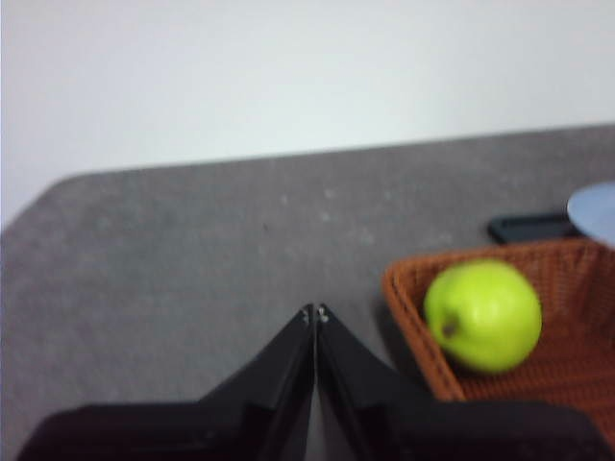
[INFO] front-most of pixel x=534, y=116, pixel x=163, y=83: pixel x=163, y=83
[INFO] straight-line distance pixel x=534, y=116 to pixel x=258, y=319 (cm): 70.2
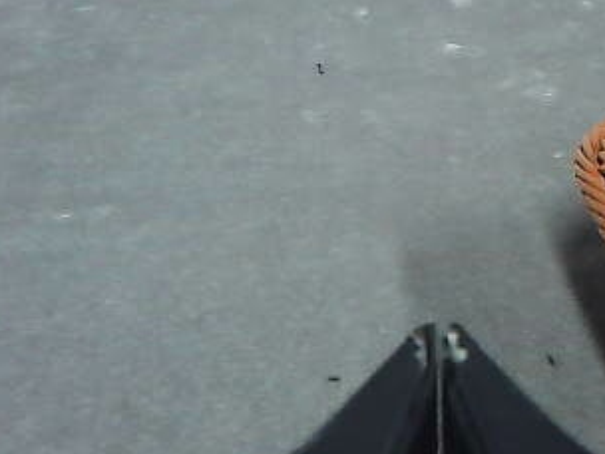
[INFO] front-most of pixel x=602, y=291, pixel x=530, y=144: pixel x=602, y=291
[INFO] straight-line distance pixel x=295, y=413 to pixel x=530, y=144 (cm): 18.8
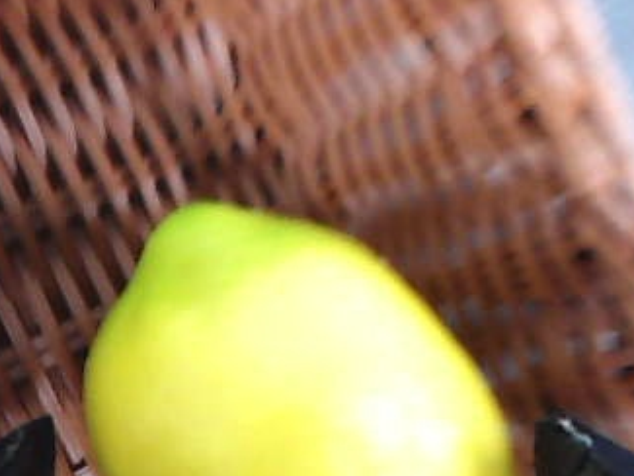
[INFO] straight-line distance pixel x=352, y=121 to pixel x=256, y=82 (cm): 2.2
